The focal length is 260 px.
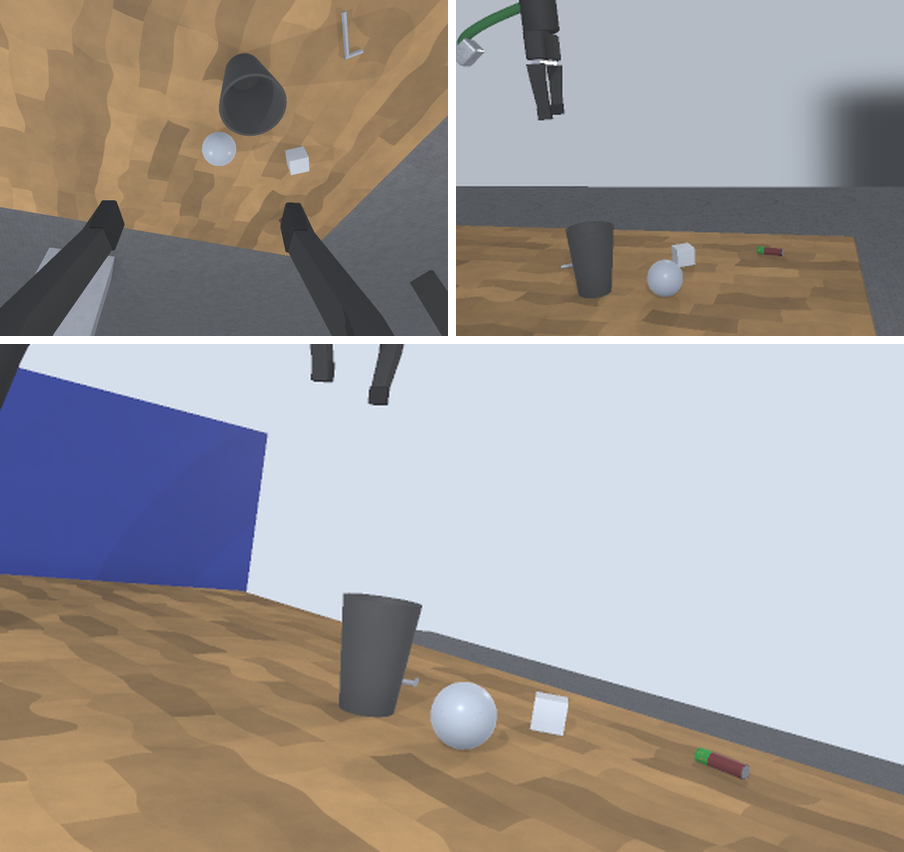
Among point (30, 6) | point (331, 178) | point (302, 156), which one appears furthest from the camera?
point (331, 178)

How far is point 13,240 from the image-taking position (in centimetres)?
175.6

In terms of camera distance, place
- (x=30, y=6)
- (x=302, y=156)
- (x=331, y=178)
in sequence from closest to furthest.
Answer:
(x=30, y=6)
(x=302, y=156)
(x=331, y=178)

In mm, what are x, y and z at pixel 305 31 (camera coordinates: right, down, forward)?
(109, -182, 344)

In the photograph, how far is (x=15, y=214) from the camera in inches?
62.39

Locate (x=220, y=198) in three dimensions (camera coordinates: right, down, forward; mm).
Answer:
(-6, 64, 546)

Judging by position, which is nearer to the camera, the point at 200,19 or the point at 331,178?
the point at 200,19

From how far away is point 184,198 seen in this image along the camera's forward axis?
541 mm

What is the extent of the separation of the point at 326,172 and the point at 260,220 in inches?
7.40

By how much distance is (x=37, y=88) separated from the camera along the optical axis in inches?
14.97

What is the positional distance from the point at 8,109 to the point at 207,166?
0.328 metres

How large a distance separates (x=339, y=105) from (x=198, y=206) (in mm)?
336

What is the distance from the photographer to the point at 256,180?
51.7 cm

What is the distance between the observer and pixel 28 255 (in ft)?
6.142

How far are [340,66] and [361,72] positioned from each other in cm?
3.5

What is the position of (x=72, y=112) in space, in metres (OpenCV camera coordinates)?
(-0.238, -0.087, 0.406)

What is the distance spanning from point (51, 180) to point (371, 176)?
633mm

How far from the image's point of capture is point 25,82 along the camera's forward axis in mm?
373

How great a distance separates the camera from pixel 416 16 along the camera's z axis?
0.338 metres

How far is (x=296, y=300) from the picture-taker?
8.457 feet

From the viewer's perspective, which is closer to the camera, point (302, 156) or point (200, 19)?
point (200, 19)

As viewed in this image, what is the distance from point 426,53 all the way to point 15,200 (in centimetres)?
77.1
